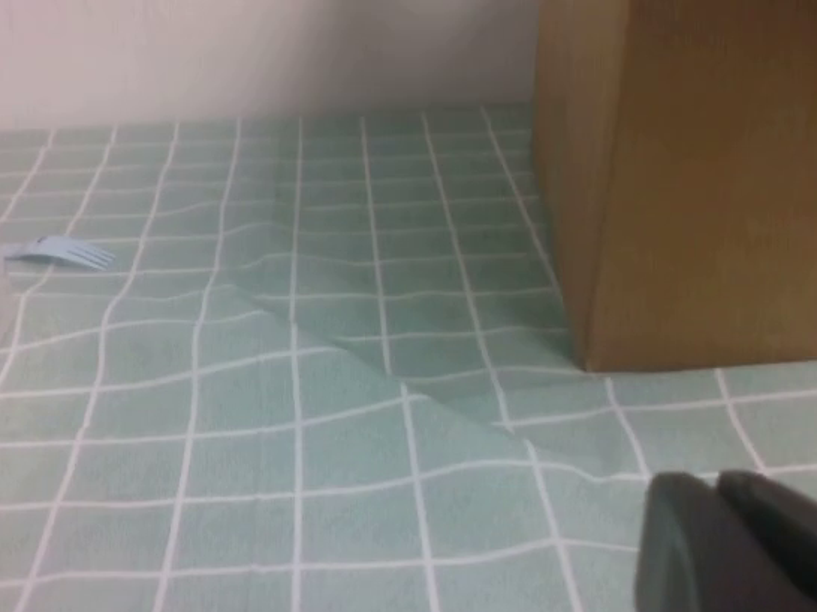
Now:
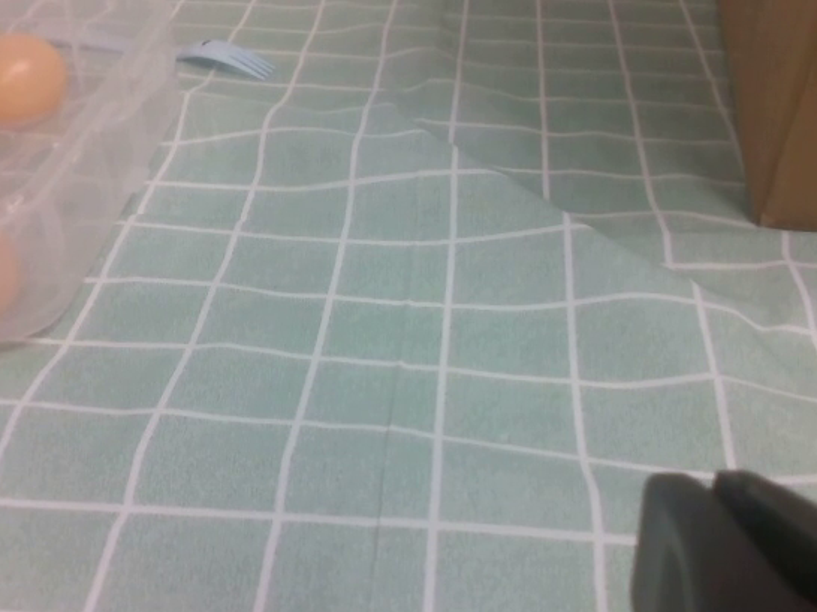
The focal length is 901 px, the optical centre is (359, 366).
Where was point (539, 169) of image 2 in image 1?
[378, 335]
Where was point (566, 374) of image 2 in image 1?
[419, 555]
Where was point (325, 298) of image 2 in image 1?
[174, 503]
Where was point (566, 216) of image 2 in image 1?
[404, 387]
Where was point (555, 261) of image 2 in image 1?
[399, 433]
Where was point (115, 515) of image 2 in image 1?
out of view
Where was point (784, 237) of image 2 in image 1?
[608, 383]
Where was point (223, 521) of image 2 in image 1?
out of view
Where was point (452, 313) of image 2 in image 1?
[303, 502]
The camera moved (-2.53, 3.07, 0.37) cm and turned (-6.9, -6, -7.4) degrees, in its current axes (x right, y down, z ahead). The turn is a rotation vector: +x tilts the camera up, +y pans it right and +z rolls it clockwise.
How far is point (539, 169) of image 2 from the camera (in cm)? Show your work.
Same point in image 1: (378, 335)
Lens distortion: small
Without the rotation = (378, 335) rotated by (6.9, 6, 7.4) degrees = (485, 234)
Parallax in y = 234 − 169 = 65 px
Pixels from centre = 234 − 366 = -132 px
Depth = (focal length × move down − pixels from centre × move ahead) / parallax = (901 × 3.07 − (-132) × 0.37) / 65 = (2766.07 − (-48.84)) / 65 = 2814.91 / 65 = 43.3 cm
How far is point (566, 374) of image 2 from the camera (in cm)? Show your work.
Same point in image 1: (419, 555)
Lens distortion: small
Without the rotation = (419, 555) rotated by (6.9, 6, 7.4) degrees = (495, 458)
Parallax in y = 458 − 374 = 84 px
Pixels from centre = 458 − 366 = 92 px
Depth = (focal length × move down − pixels from centre × move ahead) / parallax = (901 × 3.07 − 92 × 0.37) / 84 = (2766.07 − 34.04) / 84 = 2732.03 / 84 = 32.5 cm
